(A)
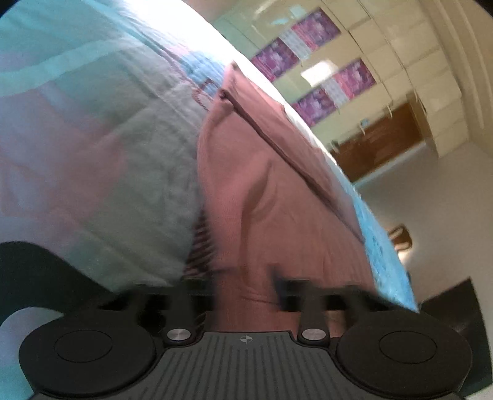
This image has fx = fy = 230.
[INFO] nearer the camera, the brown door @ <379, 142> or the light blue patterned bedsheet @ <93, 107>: the light blue patterned bedsheet
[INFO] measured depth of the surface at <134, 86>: 8 inches
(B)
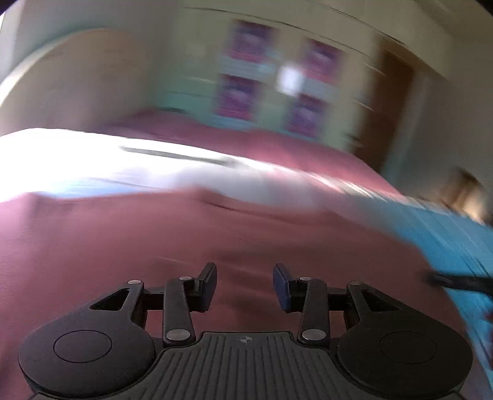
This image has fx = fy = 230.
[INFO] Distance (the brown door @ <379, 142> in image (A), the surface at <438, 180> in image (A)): 47 inches
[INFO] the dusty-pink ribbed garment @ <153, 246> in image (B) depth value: 8 inches
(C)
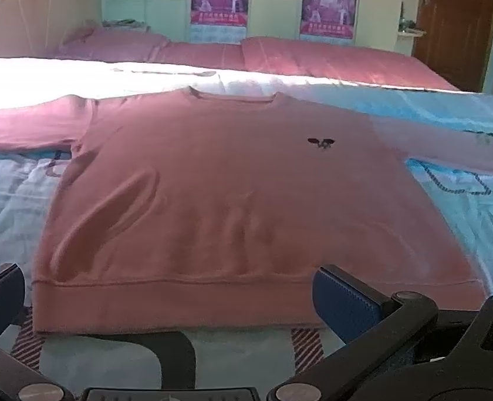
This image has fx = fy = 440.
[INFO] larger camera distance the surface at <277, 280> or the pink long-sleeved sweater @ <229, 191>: the pink long-sleeved sweater @ <229, 191>
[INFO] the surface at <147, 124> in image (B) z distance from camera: 56 inches
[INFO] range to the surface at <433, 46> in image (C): 137 inches
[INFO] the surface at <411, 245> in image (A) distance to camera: 103 inches
